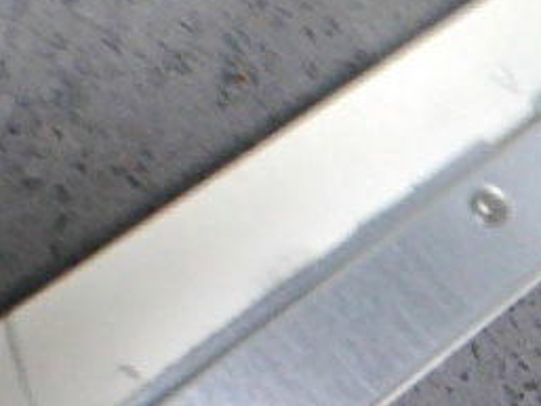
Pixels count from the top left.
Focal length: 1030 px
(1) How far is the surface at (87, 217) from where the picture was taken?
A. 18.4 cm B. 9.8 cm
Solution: A
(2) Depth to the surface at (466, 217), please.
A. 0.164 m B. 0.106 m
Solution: A
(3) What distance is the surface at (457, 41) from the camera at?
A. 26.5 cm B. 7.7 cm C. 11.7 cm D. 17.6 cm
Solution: D
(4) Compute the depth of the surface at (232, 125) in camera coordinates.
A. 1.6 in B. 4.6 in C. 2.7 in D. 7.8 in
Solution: D
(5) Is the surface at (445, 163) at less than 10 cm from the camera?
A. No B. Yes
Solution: A
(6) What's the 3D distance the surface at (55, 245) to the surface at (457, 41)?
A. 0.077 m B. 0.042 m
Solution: A
